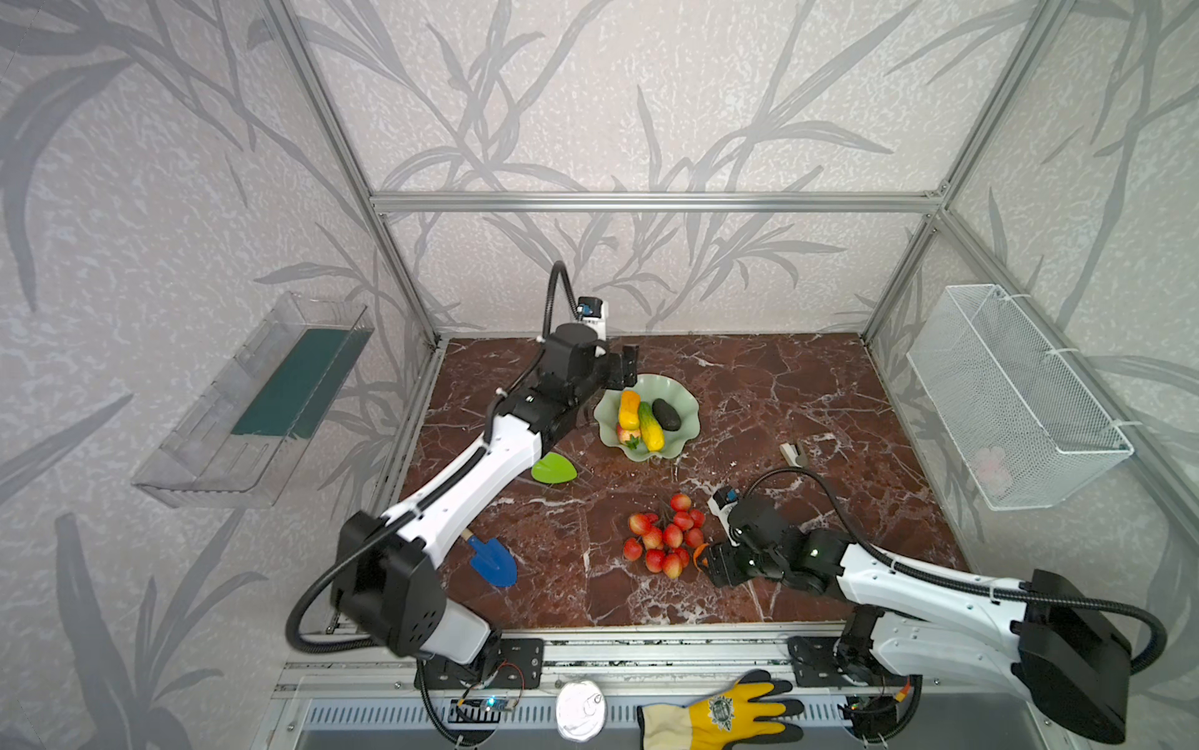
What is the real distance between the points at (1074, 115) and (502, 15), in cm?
91.0
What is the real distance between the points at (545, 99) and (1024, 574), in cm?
118.8
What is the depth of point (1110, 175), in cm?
65.9
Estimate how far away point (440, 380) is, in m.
1.144
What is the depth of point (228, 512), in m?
0.655
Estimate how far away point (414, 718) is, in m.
0.712
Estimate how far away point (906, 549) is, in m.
0.888
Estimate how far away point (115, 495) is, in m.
0.514
